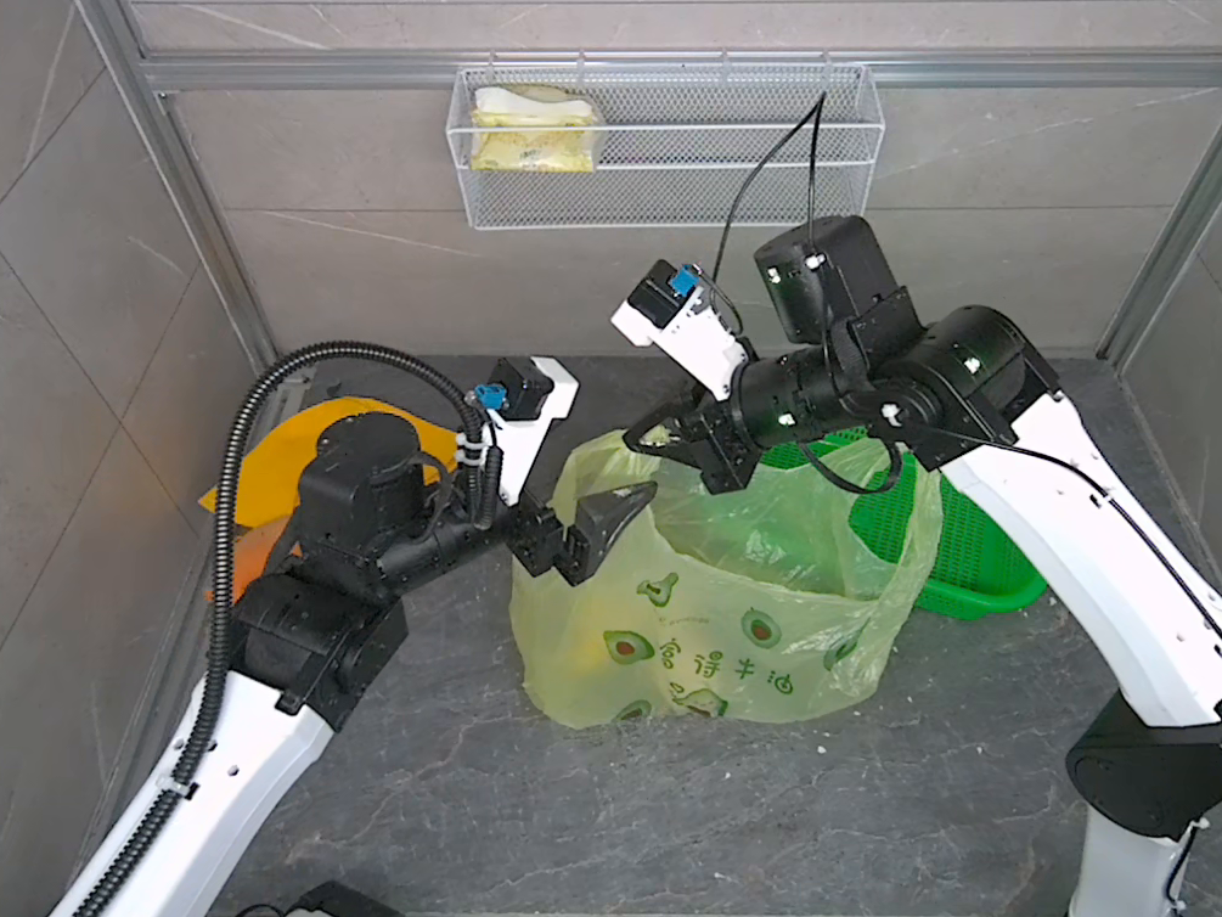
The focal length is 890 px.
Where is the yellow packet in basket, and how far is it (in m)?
(501, 140), 0.880 m
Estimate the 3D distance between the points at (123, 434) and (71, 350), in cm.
11.7
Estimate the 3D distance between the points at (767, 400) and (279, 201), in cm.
78.6
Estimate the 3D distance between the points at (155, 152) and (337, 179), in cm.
19.2
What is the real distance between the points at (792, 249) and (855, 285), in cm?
4.1
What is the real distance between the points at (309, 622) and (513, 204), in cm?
61.2
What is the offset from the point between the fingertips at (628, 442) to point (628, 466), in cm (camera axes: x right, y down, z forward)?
0.0, 1.8, 0.7
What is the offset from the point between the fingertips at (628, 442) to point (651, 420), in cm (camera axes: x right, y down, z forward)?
1.7, -1.6, -3.4
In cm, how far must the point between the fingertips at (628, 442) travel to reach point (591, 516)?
10.3
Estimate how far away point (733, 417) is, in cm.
57.3
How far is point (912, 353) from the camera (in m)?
0.491
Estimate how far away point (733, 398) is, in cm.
57.2
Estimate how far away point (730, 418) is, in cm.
57.5
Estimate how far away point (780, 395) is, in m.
0.555
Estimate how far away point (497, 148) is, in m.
0.881
